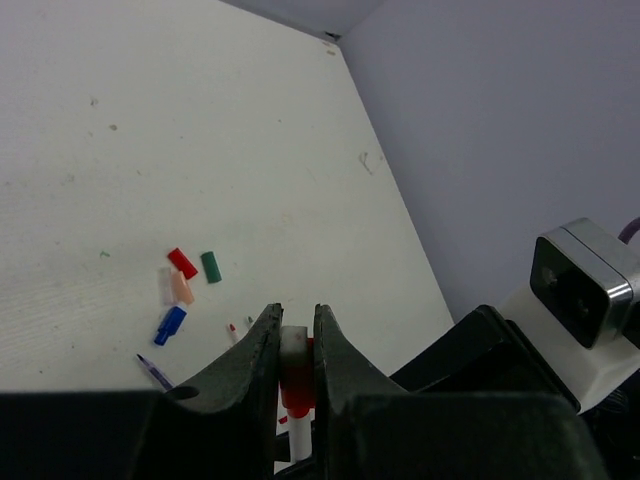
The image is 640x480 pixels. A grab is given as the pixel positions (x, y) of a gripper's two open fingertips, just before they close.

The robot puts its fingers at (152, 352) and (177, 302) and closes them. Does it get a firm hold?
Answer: Yes

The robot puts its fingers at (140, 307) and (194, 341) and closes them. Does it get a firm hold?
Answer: Yes

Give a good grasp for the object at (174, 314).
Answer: [[150, 316], [184, 338]]

